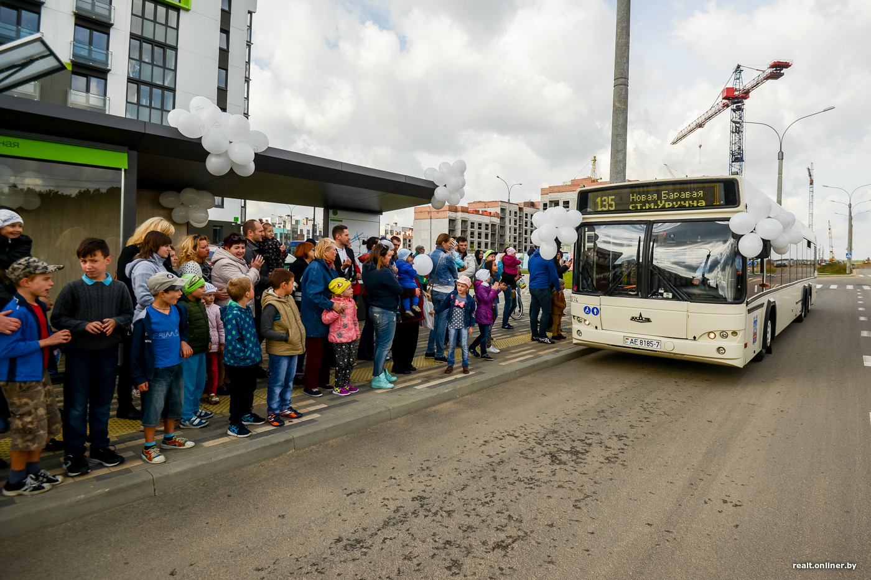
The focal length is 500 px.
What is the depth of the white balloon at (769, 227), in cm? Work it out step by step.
Edges: (755, 228), (783, 228)
Physical span ≈ 37.3 cm
Span in the image = 783 − 755 = 28 px
Depth = focal length × physical span / span in the image = 500 × 37.3 / 28 = 666.1 cm
